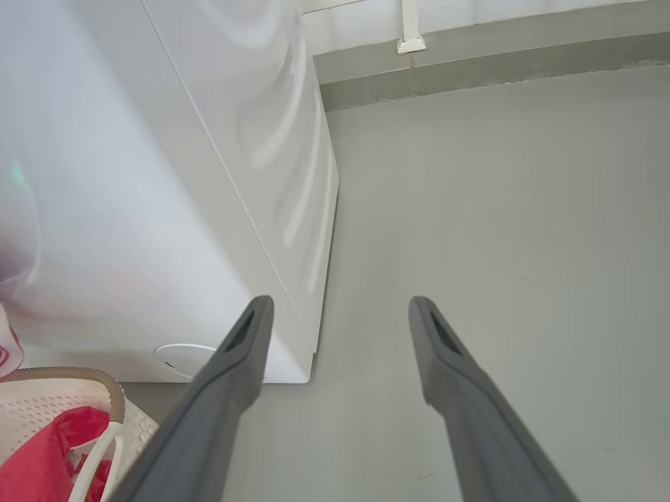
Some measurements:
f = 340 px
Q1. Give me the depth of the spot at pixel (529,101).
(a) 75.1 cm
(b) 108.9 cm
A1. a

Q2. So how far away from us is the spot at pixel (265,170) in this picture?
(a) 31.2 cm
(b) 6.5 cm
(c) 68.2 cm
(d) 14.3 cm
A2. a

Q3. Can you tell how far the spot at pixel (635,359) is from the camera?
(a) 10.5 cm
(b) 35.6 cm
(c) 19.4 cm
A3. b

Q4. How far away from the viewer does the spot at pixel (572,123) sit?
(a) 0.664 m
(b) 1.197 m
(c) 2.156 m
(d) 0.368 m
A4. a

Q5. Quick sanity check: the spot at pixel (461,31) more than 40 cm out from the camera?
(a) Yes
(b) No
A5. a

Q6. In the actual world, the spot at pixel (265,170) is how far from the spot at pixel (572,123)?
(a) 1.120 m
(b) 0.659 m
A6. b

